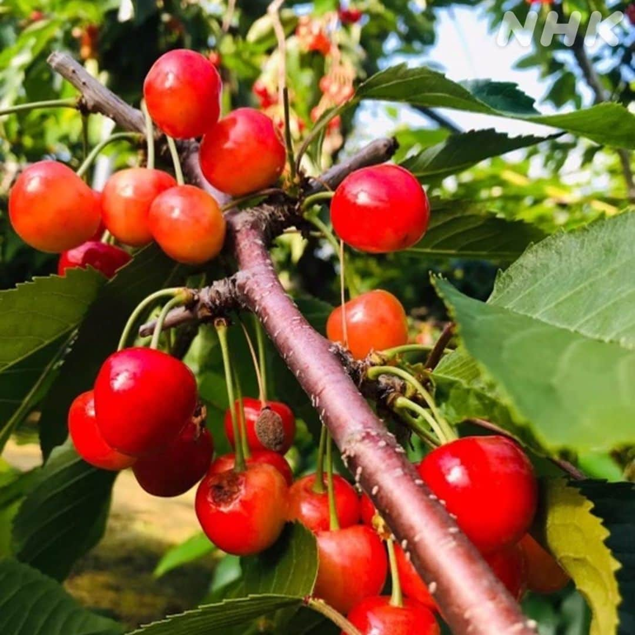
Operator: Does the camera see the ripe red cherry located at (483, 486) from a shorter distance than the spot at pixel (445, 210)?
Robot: yes
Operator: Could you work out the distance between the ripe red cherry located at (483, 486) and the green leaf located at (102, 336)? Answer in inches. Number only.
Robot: 4.7
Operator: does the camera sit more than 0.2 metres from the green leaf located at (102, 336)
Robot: yes
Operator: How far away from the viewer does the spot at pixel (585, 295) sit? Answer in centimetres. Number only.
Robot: 22.1
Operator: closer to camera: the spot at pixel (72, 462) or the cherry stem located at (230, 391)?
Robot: cherry stem located at (230, 391)
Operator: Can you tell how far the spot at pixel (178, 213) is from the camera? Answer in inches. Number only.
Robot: 11.3
